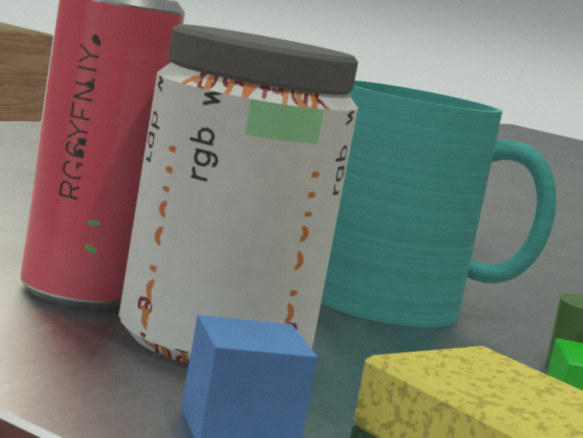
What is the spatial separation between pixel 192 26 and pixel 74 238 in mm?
102

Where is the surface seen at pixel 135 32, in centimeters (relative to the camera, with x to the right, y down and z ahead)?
(-6.4, -7.6, 48.6)

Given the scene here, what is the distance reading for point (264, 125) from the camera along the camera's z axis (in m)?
0.440

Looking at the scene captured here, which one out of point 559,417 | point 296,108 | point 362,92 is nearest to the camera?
point 559,417

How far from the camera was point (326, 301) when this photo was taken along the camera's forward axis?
58.8cm

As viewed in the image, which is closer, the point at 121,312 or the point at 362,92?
the point at 121,312

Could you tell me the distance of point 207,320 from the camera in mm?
406

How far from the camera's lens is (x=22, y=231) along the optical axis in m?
0.626

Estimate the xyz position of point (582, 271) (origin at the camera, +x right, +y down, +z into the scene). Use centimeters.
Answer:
(19.4, 3.5, 79.6)

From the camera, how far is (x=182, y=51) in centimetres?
45.3

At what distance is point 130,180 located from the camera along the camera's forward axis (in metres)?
0.501

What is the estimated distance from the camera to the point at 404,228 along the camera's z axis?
0.568 m

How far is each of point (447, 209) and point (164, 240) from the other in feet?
0.551

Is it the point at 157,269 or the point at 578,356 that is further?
the point at 578,356

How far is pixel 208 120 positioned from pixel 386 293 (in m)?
0.168

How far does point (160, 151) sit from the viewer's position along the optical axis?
0.458 meters

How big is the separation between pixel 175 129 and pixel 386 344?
15.4cm

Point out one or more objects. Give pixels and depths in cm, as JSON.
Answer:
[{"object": "jar", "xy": [237, 185], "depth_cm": 44.4}, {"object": "can", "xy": [94, 147], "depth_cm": 49.3}]
